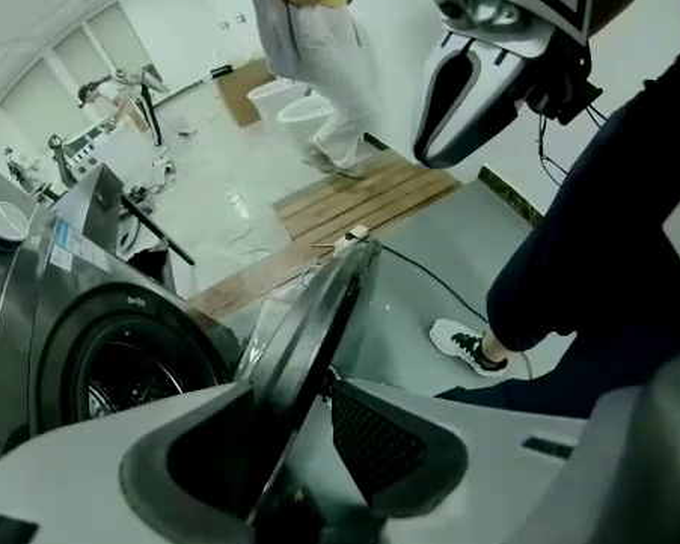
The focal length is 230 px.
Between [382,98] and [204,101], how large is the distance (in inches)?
138.11

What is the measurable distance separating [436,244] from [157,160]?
302.8cm

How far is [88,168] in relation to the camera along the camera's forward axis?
159.3 centimetres

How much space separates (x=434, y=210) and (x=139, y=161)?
3385mm

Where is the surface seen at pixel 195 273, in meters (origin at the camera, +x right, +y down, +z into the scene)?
(-0.930, 0.008, 1.279)

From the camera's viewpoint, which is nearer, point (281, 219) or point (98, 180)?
point (98, 180)

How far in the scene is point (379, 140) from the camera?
5.512ft

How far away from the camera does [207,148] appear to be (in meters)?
2.054

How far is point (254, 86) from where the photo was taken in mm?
1925

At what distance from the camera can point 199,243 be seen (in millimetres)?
1399

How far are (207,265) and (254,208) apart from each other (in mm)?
532

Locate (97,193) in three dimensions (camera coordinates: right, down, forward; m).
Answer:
(-0.848, -0.296, 0.504)

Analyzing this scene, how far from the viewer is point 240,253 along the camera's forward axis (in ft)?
4.359

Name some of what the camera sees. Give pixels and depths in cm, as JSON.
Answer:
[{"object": "floor", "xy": [451, 246], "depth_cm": 96.8}]

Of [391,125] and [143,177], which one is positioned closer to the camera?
[391,125]

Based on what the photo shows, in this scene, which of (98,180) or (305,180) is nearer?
(98,180)

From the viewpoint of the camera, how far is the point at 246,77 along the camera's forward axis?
5.955 ft

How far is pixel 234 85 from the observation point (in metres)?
1.816
